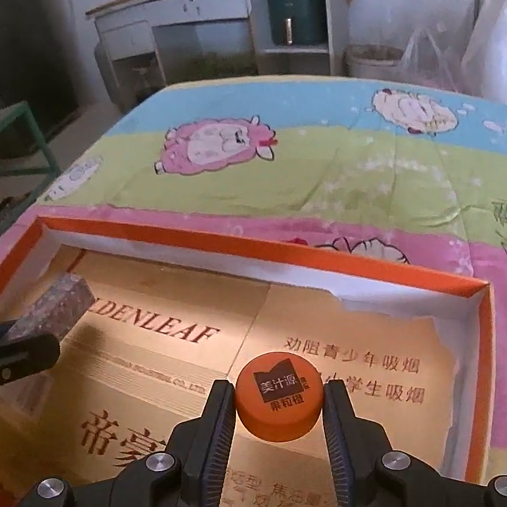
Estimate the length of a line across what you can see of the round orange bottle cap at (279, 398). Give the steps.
Real size ≈ 3.0 cm
Opposite edges: (279, 352), (279, 442)
Apparent size = 442 − 352 = 90 px
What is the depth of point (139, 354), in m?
0.18
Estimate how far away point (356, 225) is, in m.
0.23
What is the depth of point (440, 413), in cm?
14.3
